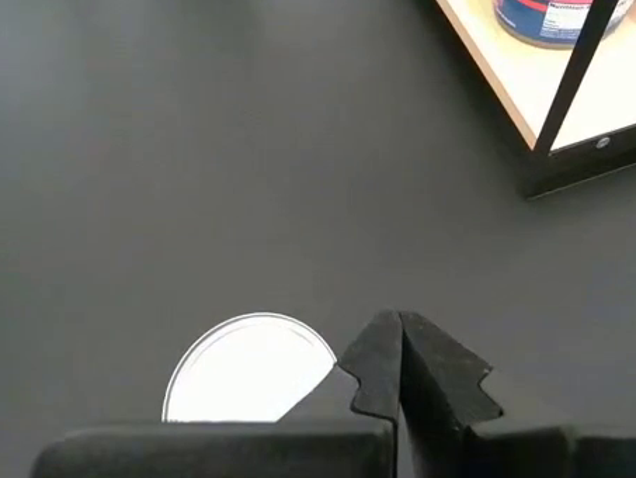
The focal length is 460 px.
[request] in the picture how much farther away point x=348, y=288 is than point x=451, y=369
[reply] It's 19.0 cm deeper.
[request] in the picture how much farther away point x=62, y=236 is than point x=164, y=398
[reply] It's 6.3 cm deeper.
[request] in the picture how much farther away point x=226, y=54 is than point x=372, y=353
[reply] It's 29.2 cm deeper.
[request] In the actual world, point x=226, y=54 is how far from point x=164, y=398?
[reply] Looks like 26.1 cm.
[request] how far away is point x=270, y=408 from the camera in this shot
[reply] That's 23.4 cm.
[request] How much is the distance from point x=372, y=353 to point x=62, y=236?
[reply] That's roughly 29.5 cm.
